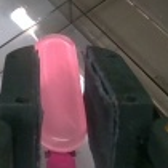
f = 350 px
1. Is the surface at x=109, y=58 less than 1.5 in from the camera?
Nope.
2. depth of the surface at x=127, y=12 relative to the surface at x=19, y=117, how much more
3.6 in.
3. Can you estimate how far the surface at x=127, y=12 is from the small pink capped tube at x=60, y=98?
3.5 in.
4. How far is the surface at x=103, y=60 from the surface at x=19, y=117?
1.2 in.
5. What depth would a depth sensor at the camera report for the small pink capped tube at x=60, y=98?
3.6 in.
